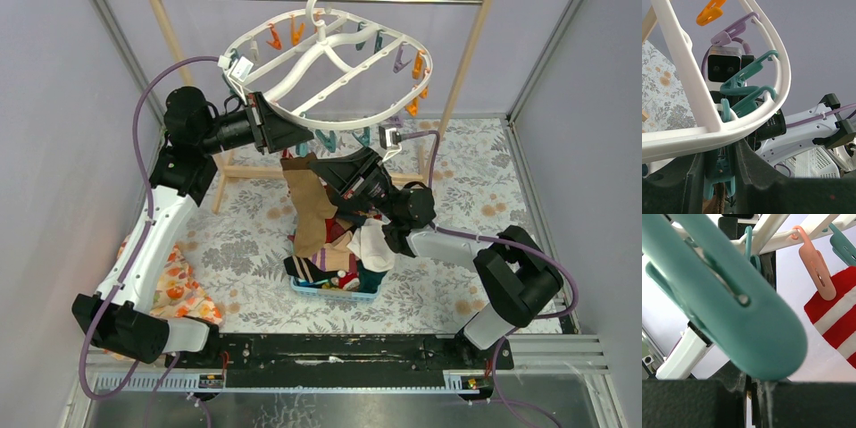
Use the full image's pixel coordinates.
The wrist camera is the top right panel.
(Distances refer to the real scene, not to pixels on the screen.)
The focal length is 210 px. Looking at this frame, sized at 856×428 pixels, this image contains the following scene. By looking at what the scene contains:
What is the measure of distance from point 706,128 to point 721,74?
0.173m

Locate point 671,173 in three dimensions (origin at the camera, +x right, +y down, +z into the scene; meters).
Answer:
(-0.029, 0.024, 0.074)

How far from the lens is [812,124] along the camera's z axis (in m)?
0.434

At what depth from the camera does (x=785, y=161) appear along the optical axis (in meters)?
1.037

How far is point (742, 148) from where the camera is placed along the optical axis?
107 mm

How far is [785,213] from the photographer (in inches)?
1.24

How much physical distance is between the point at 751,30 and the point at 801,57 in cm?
20.5

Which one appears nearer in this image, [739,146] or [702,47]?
[739,146]

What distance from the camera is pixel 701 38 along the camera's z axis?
2.583 ft

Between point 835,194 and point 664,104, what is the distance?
2.292 ft

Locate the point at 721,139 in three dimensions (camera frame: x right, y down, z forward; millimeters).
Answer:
(-14, 17, 107)

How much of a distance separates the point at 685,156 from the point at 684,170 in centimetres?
1.6

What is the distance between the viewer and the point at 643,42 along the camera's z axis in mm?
451

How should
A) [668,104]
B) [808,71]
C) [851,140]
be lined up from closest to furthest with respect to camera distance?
[851,140], [668,104], [808,71]

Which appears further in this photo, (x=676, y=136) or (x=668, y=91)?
(x=668, y=91)

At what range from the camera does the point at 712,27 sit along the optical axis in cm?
75.9

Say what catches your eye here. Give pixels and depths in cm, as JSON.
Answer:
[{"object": "teal peg", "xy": [715, 164], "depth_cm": 11.9}]

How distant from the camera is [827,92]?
0.817 metres
